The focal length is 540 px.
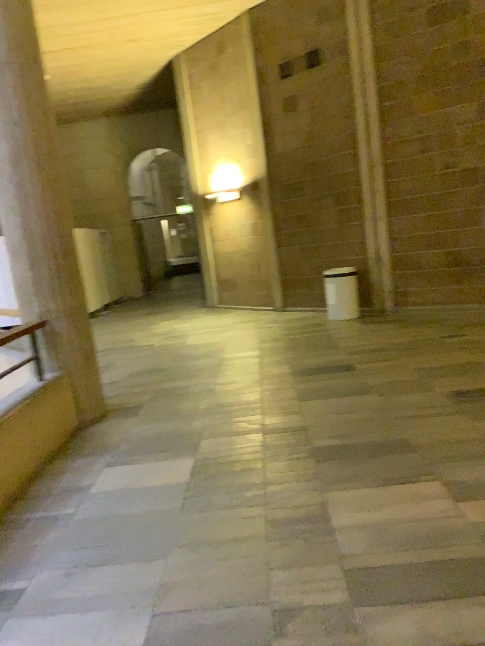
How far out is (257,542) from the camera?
96.7 inches

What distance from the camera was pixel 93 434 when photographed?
4219 millimetres

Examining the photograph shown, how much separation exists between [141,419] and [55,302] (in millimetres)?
1162

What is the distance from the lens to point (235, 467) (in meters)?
3.28

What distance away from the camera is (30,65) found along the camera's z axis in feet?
13.6

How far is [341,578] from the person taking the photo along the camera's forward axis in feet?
7.00

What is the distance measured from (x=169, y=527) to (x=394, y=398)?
2115 mm

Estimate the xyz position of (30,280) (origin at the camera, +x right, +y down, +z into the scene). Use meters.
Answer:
(-1.63, -0.28, 4.17)

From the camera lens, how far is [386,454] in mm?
3186

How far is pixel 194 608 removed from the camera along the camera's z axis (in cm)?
207

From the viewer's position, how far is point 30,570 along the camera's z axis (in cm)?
248

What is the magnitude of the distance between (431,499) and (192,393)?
8.74ft

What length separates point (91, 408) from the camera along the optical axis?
4.50 meters

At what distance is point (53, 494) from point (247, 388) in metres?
2.02

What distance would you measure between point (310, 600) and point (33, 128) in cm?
373

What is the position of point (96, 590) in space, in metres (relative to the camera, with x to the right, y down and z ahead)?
(-0.61, 1.15, 2.26)

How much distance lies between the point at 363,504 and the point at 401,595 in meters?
0.67

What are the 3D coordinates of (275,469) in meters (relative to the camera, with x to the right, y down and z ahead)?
(0.20, 0.91, 3.18)

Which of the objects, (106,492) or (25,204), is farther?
(25,204)
